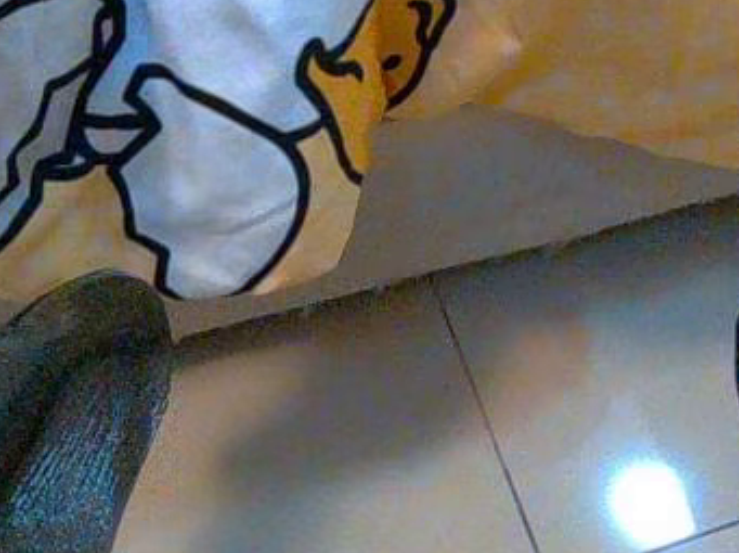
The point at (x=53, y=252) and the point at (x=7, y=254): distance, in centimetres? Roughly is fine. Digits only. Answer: 2
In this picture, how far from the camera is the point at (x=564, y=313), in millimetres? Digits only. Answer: 786
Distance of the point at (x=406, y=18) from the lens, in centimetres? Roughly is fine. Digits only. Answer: 40
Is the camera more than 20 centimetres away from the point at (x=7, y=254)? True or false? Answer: true
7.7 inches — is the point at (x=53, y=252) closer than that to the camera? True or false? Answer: false
